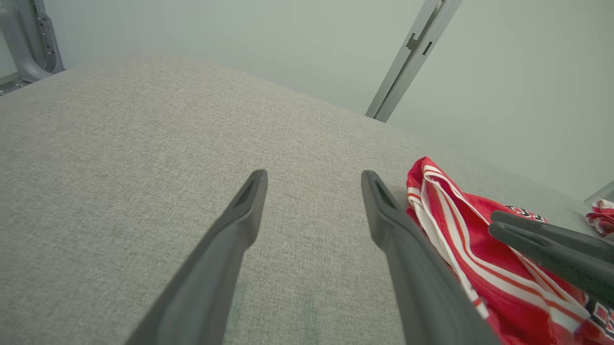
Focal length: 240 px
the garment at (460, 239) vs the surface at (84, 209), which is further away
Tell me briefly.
It's the garment at (460, 239).
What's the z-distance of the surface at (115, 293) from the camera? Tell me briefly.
I'd say 12.8 cm.
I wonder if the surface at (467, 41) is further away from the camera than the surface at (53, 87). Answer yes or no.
yes
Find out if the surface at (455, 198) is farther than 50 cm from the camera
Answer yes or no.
no
